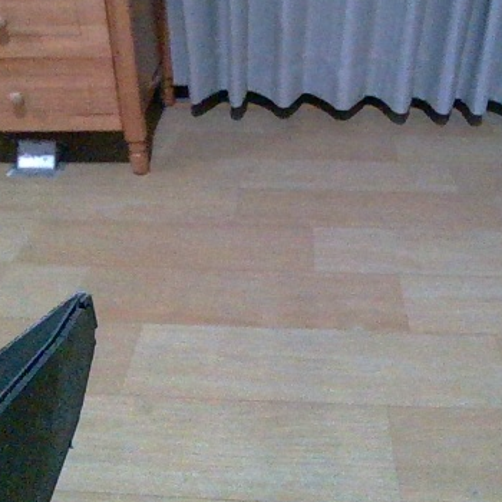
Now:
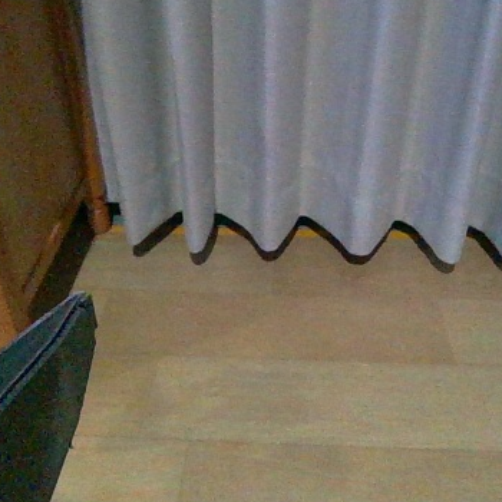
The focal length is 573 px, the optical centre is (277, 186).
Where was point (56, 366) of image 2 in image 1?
on the gripper
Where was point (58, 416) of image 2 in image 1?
on the gripper
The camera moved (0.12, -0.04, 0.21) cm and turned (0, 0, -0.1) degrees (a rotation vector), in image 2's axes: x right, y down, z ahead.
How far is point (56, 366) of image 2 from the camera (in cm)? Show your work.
Same point in image 1: it moves with the camera, so can't triangulate
Estimated depth ≈ 8.6 cm
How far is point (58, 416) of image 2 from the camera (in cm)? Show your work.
Same point in image 1: it moves with the camera, so can't triangulate
Estimated depth ≈ 8.7 cm
